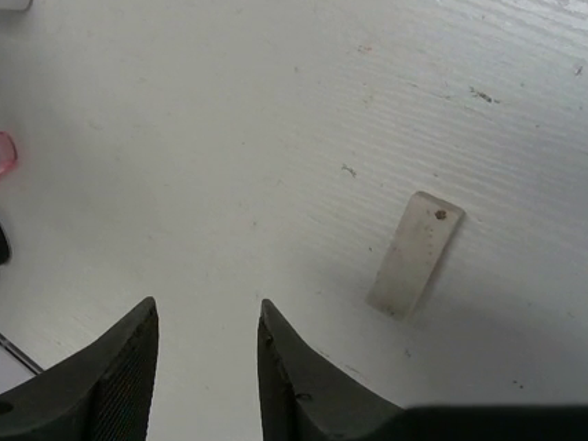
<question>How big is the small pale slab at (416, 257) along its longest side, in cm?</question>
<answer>Looks like 5.4 centimetres.</answer>
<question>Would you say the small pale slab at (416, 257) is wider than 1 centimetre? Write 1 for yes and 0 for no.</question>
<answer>1</answer>
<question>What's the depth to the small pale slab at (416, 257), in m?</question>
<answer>Maybe 0.223 metres.</answer>
